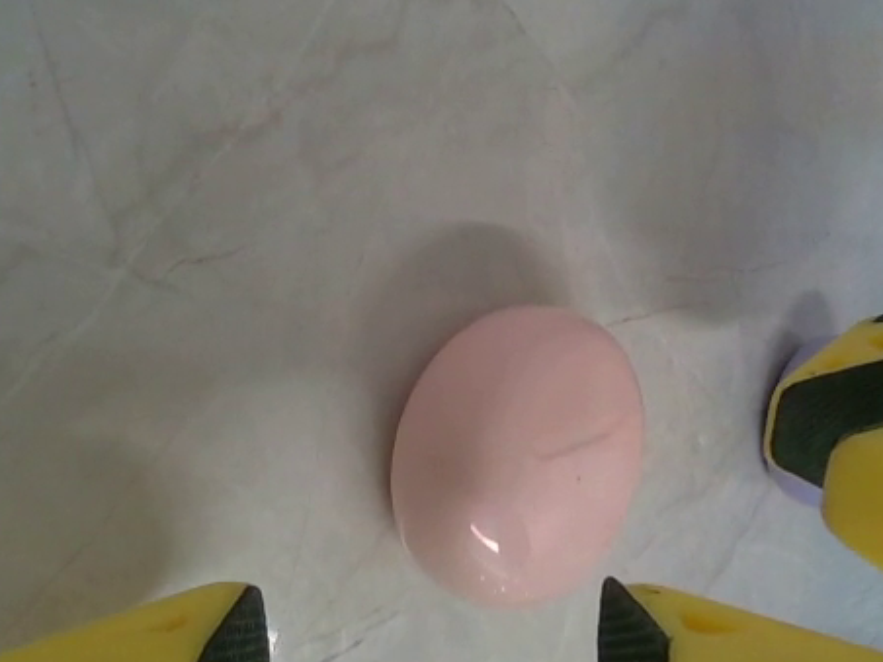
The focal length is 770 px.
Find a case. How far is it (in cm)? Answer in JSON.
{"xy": [518, 452], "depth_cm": 11.1}
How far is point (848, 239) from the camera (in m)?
0.23
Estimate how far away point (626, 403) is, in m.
0.13
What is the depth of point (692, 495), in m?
0.19
